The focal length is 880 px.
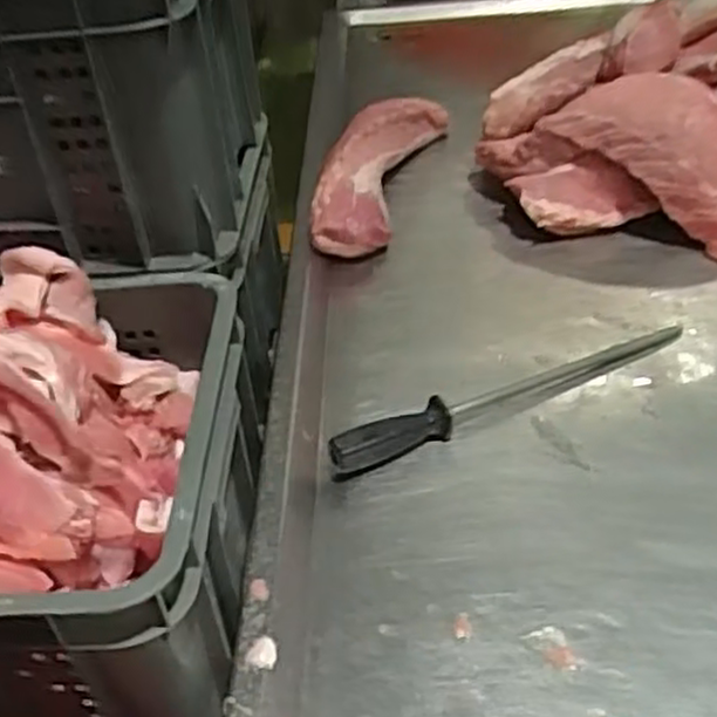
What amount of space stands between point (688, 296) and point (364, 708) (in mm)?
624

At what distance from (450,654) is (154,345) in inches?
14.98

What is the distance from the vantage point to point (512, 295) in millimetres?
1032

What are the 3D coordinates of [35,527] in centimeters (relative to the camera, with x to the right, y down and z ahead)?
(-22.6, 11.9, 60.4)

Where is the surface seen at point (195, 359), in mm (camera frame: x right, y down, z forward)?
(-152, 1, 812)

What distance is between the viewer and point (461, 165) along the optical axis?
4.473ft

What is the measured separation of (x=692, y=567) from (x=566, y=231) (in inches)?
20.81

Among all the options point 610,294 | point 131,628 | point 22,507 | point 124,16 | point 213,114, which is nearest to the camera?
point 131,628

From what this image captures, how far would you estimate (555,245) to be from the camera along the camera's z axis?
1129 mm

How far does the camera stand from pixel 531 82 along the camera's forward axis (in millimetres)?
1279

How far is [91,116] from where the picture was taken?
2.319 ft

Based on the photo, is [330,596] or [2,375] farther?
[330,596]

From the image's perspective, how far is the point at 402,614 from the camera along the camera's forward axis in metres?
0.689

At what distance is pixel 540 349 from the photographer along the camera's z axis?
0.933m

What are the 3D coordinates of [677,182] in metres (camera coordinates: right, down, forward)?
(0.378, -0.207, 1.070)

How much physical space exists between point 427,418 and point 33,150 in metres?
0.412

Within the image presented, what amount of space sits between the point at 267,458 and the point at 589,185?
1.905ft

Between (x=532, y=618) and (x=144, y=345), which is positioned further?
(x=144, y=345)

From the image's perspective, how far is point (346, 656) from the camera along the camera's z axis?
653mm

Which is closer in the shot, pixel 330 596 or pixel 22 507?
pixel 22 507

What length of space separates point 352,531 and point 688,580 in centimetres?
27.7

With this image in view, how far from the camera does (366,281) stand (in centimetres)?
107.7

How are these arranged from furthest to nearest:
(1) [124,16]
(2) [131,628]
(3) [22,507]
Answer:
(1) [124,16]
(3) [22,507]
(2) [131,628]
